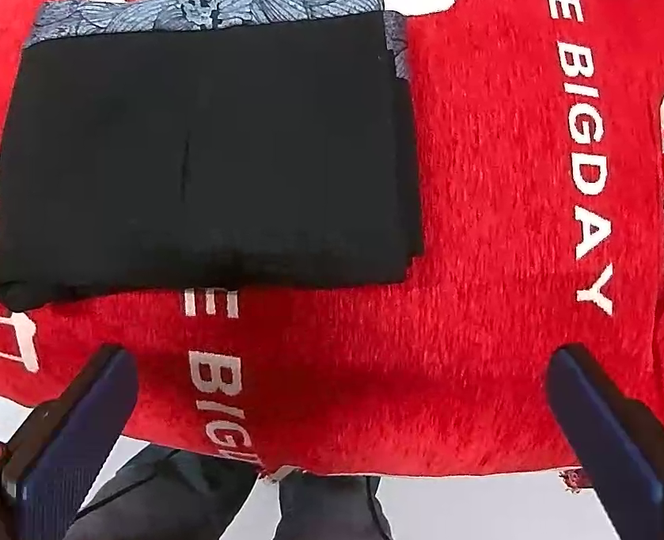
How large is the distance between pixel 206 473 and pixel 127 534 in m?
0.156

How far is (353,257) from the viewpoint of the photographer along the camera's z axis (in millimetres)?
265

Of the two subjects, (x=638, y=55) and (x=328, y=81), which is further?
(x=638, y=55)

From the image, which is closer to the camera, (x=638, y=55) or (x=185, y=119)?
(x=185, y=119)

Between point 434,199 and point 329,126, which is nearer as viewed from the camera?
point 329,126

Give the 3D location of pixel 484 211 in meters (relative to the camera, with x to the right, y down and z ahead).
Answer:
(0.107, -0.040, 0.331)

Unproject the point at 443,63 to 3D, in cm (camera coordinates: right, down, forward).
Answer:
(8.4, -15.3, 33.8)

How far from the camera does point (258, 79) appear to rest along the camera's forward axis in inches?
10.45

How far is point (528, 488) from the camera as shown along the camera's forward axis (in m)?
0.850

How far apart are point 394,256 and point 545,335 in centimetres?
14.9

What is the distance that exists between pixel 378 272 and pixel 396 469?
0.657 feet

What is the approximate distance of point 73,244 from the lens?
0.275m

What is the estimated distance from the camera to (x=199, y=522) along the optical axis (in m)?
0.443

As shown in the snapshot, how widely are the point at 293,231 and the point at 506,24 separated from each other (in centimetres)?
24.9

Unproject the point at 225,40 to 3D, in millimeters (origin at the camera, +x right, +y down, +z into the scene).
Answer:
(-66, -137, 269)

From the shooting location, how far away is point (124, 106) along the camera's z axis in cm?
27.2

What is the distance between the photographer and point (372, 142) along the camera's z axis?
0.262 m

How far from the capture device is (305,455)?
37.2cm

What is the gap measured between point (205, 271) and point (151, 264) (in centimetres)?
3.4

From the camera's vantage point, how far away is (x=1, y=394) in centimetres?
40.0

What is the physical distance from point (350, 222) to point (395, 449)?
196mm
